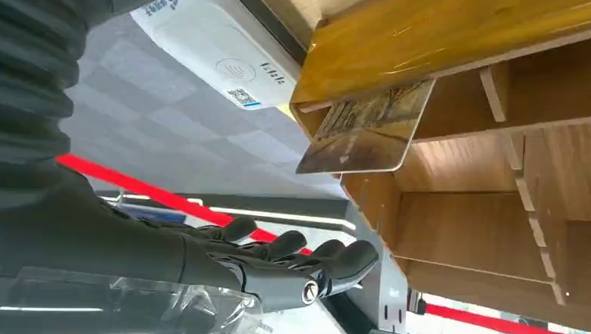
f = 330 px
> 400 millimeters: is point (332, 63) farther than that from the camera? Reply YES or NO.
NO
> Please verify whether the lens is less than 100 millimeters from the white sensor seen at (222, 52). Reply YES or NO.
NO
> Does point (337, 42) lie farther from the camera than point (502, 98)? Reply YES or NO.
YES
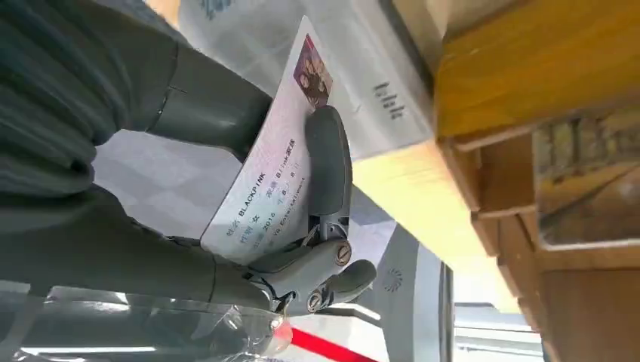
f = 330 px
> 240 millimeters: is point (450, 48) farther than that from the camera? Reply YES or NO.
NO
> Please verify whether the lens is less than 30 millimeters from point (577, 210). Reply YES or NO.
NO
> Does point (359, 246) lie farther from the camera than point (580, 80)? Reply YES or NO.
YES
